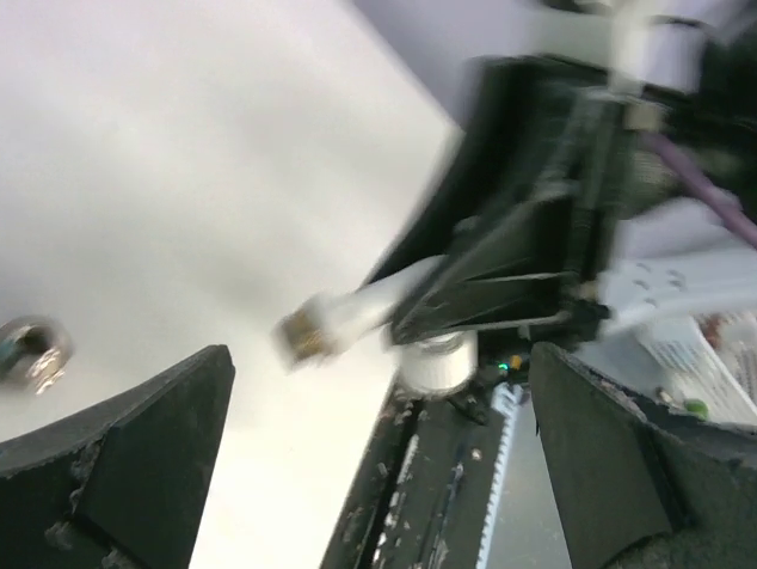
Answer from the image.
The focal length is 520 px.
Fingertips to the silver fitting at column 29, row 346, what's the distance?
0.217 meters
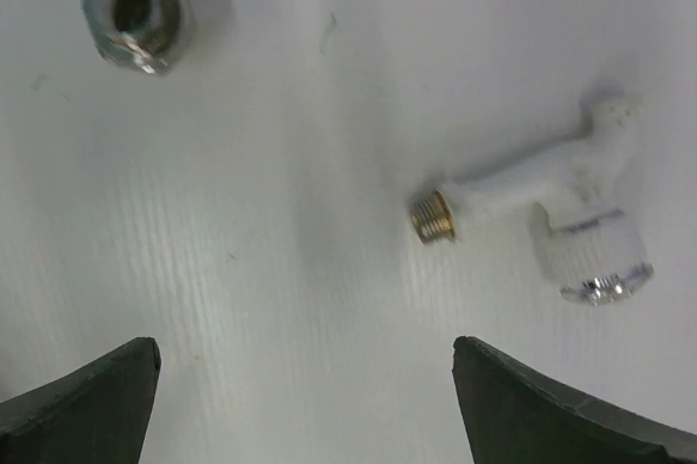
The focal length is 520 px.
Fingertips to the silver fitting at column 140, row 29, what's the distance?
0.132 meters
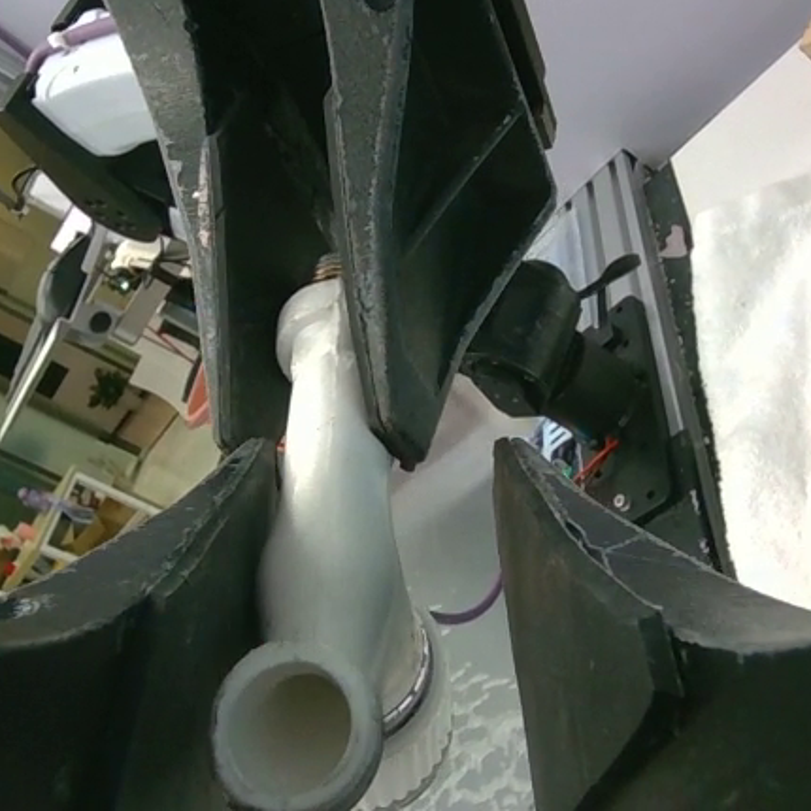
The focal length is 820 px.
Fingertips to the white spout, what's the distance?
0.056 meters
